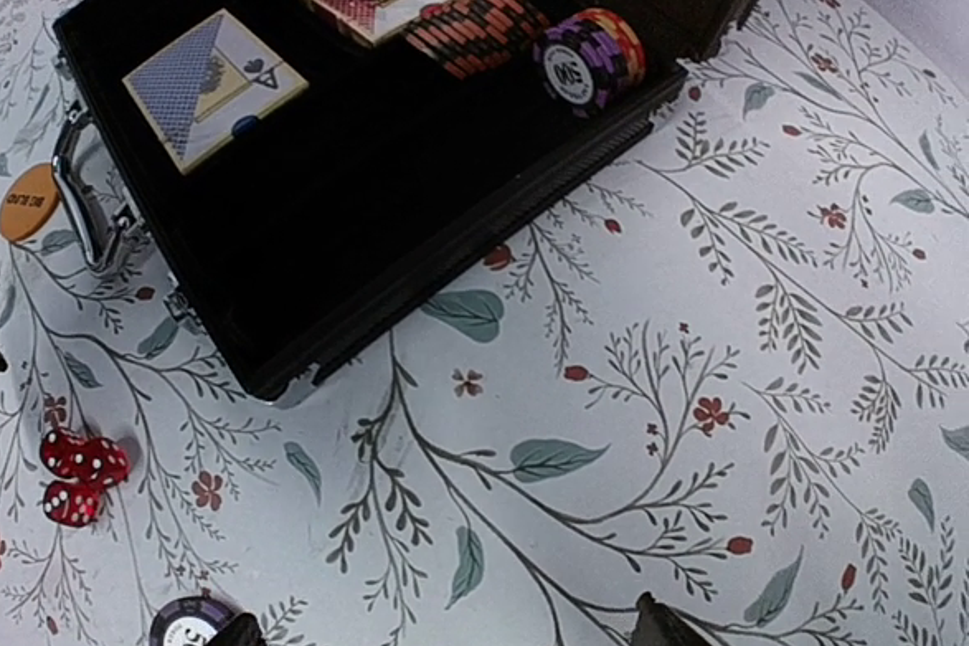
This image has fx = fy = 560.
Question: Which way, left or right, should the case near (368, 190) be dragged across the image to reach the orange disc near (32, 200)?
Answer: left

Question: Which vertical direction in the image leads the gripper toward the orange disc?
Answer: up

Question: Which way in the image should the gripper move, vertically, to back off from the case near (368, 190)? Reply with up or down.
Answer: down

